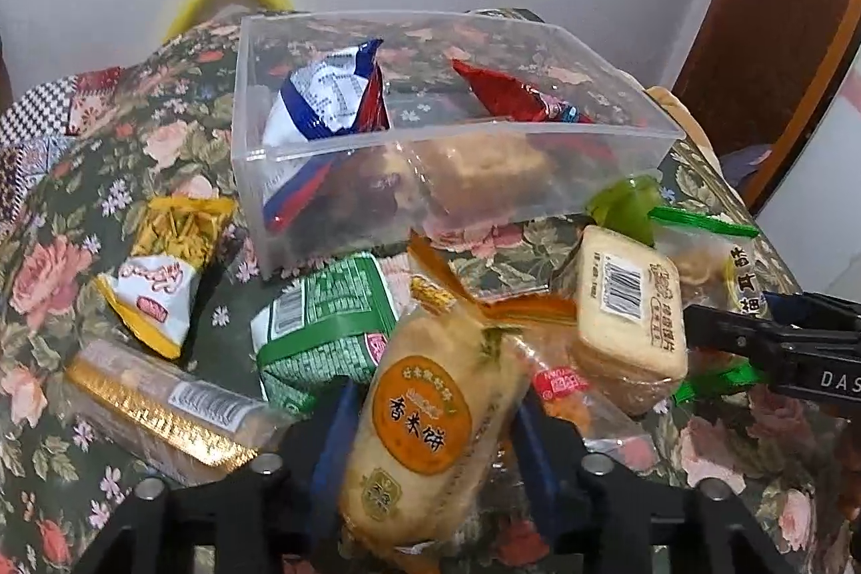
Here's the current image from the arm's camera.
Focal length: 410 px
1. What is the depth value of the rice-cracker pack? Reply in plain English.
The distance between the lens and the rice-cracker pack is 97 mm.
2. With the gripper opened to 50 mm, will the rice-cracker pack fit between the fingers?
Yes.
